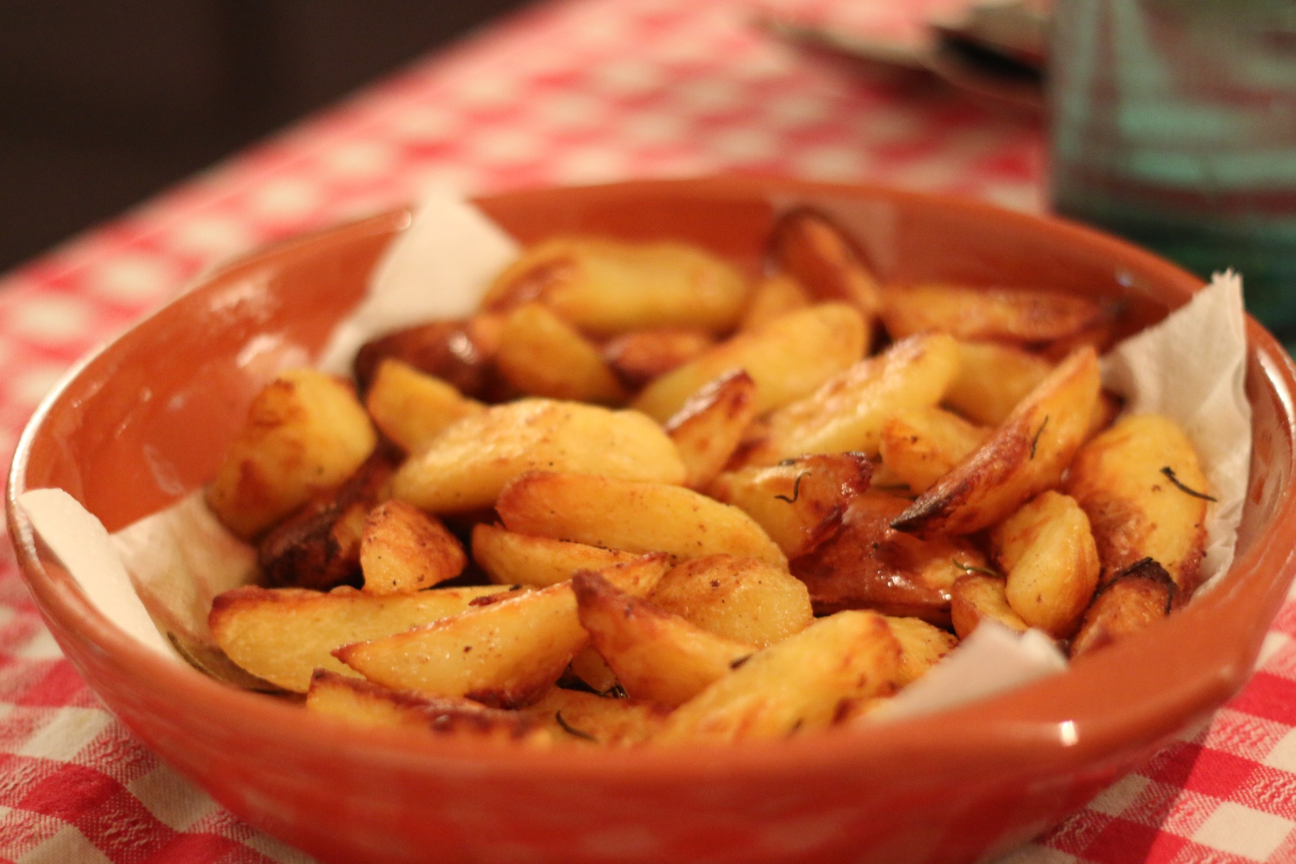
I need the width of the crispy potato wedge at (491, 644). I need it in centimeters. -> 2.0cm.
Please, the length of the roasted potato wedge at (532, 448)? I need it in centimeters. -> 5.9cm.
length the crispy potato wedge at (491, 644) please
I need it in centimeters. -> 6.0cm.
